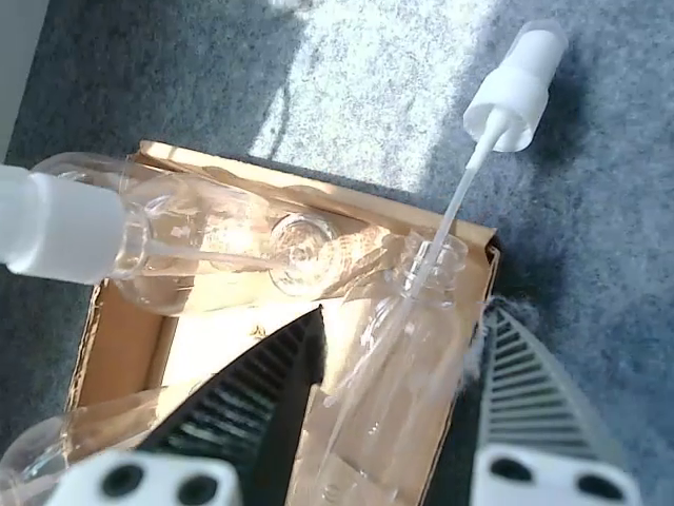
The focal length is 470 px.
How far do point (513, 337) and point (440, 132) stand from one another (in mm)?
105

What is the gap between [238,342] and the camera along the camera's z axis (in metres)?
0.22

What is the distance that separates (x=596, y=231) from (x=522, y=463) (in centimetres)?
11.7

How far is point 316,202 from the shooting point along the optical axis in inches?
7.34

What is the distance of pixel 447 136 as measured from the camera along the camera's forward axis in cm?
18.9

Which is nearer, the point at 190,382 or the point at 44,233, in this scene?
the point at 44,233

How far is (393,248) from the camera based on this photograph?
0.633 feet

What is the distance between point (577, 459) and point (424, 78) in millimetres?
157

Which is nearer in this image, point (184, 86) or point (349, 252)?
point (349, 252)

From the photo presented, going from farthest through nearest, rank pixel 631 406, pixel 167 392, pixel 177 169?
pixel 167 392 → pixel 177 169 → pixel 631 406

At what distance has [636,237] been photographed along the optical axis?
16.1 cm

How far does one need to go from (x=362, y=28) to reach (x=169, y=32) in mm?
111

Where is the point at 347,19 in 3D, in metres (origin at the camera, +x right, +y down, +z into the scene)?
(0.005, -0.102, 0.209)

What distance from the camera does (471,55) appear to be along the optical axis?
186 mm

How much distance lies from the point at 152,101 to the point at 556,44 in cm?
19.5

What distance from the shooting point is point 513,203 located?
0.18 metres

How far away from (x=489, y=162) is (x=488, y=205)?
16 mm

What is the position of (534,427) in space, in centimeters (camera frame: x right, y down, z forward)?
(3.5, 3.1, 8.4)

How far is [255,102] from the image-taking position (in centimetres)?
22.7

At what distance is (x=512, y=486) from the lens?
7.1 cm

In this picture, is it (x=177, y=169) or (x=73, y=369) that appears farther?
(x=73, y=369)

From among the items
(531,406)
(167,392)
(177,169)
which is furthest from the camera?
(167,392)

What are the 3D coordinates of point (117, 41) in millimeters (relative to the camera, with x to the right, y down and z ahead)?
(-122, -118, 266)
